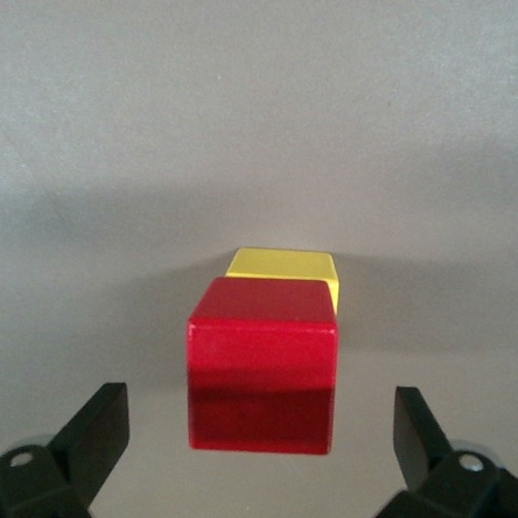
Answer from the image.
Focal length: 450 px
Please report the distance between the fingertips and the yellow block at 252,261. Give it in cm. 8.0
how far r the fingers from the red block at 261,334
Give it in cm. 3.5
